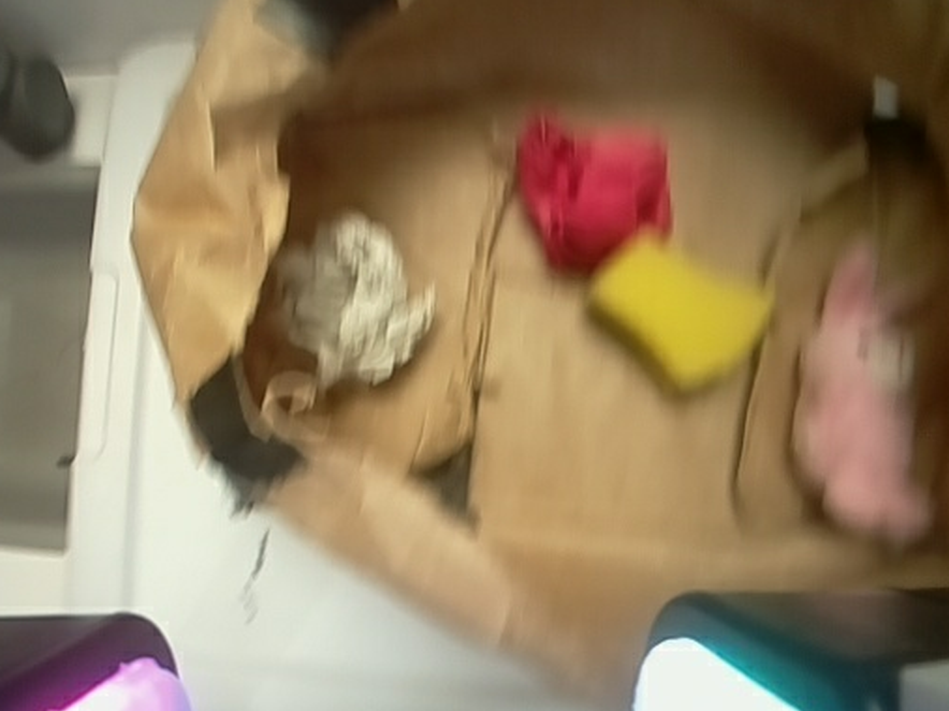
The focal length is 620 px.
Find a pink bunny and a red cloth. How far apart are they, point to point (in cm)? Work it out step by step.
Pink bunny: at (854, 421), depth ≈ 20.1 cm
Red cloth: at (596, 188), depth ≈ 19.7 cm
Offset across the image ≈ 11.8 cm
Depth offset = 20.1 - 19.7 = 0.4 cm
Distance = sqrt(offset across the image^2 + depth offset^2) = sqrt(11.8^2 + 0.4^2) = 11.8 cm
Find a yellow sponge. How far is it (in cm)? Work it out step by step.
Position in the image: (699, 324)
Edges: (596, 277), (750, 354)
Apparent span = sqrt((750 - 596)^2 + (354 - 277)^2) = 172 px
Real span ≈ 5.9 cm
Distance from the camera = focal length * real span / apparent span = 620 * 5.9 / 172 = 21.3 cm
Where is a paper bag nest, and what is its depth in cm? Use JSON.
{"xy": [521, 483], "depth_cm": 24.1}
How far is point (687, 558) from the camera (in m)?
0.23
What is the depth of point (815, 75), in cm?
22.4
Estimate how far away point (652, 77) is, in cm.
23.7
